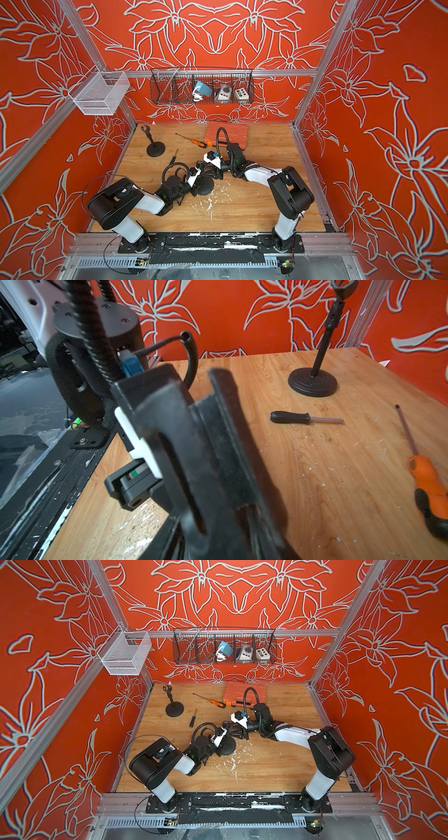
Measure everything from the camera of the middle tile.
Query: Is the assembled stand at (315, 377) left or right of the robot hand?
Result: Right.
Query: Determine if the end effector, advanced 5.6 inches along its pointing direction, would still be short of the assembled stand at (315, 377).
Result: Yes.
